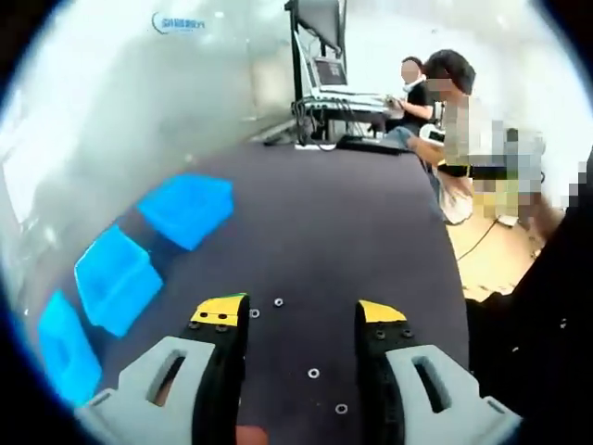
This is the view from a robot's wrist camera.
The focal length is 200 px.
* **pixel [379, 197] ↔ the dark tabletop near [351, 214] distance:** 7.9 cm
* **pixel [379, 197] distance from lens:** 33.0 cm
* **closest to lens, the dark tabletop near [351, 214] or pixel [347, 349]:** pixel [347, 349]
* **deeper object, pixel [260, 144] vs pixel [354, 202]:** pixel [260, 144]
* **pixel [376, 201] range from camera:** 31.9 cm
* **range pixel [377, 321] to pixel [227, 79]:** 87.7 cm
* **pixel [227, 79] range from camera:** 61.9 cm
* **distance from camera to pixel [377, 321]:** 7.9 cm
